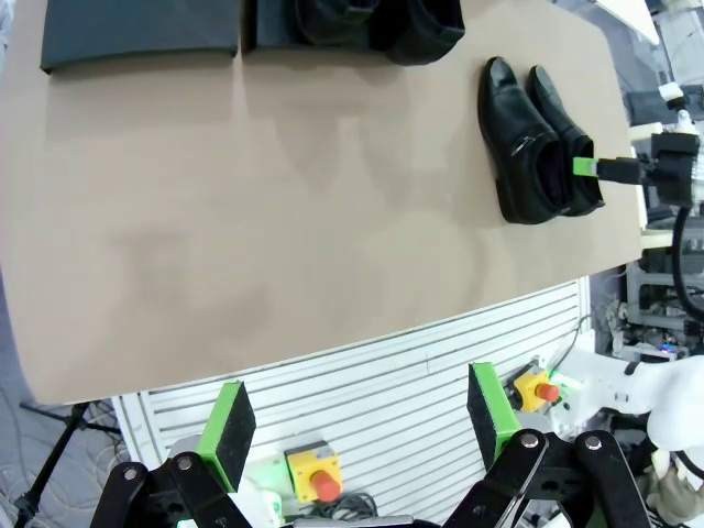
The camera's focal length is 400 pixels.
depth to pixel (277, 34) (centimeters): 36.4
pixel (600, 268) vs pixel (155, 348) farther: pixel (600, 268)
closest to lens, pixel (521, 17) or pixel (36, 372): pixel (36, 372)
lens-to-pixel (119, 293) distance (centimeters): 37.2
